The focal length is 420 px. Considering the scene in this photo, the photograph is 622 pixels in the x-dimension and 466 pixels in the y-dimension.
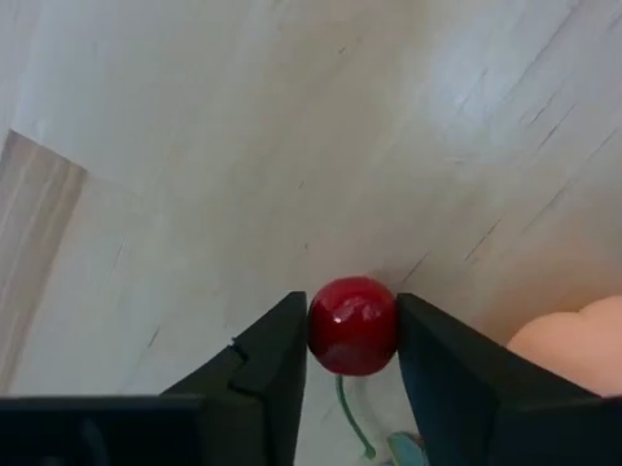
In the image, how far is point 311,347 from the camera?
10.4cm

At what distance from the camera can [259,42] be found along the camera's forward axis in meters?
0.099

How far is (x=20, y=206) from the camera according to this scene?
11.8 centimetres

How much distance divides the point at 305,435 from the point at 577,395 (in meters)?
0.096

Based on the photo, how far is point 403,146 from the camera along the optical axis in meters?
0.104

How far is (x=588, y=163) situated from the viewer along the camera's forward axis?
10.1 cm

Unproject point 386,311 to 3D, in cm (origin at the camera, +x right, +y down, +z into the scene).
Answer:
(1.8, 1.9, 10.1)

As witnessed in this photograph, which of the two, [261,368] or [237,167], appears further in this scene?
[237,167]

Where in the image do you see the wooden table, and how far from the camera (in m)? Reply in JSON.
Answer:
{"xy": [219, 154], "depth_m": 0.108}

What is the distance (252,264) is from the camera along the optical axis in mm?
117

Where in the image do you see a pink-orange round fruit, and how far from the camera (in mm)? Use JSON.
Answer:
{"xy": [621, 343], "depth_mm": 90}

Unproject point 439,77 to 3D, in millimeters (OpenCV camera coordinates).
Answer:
(30, -37, 99)

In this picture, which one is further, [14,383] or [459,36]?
[14,383]

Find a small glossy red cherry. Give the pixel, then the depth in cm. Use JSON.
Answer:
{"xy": [351, 322], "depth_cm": 9.9}

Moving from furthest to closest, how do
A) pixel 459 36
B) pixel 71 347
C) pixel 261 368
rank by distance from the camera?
pixel 71 347
pixel 459 36
pixel 261 368

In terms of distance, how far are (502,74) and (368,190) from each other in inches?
1.62

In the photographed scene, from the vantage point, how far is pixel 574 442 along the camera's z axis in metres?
0.043

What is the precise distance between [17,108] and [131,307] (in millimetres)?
62

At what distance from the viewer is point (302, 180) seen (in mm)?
109

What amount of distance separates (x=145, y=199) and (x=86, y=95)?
3.0 centimetres
